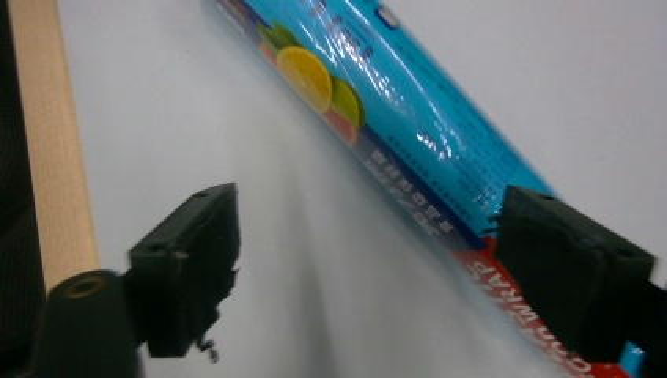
<question>Can you tell me whether the roll @ column 394, row 101 or the spot at column 387, row 274 is closer to the camera?
[1] the roll @ column 394, row 101 [2] the spot at column 387, row 274</question>
<answer>1</answer>
<question>Between the spot at column 239, row 303 and the roll @ column 394, row 101, what's the distance?
[1] 0.071 m [2] 0.218 m [3] 0.124 m [4] 0.040 m</question>
<answer>3</answer>
<question>What's the difference between how far the spot at column 49, row 107 is and how far the spot at column 554, row 237 is from the camera?
[1] 0.058 m [2] 0.094 m [3] 0.151 m [4] 0.036 m</question>
<answer>2</answer>
<question>So how far away from us is the spot at column 239, row 303 in this picture?
[1] 0.175 m [2] 0.081 m</question>
<answer>1</answer>
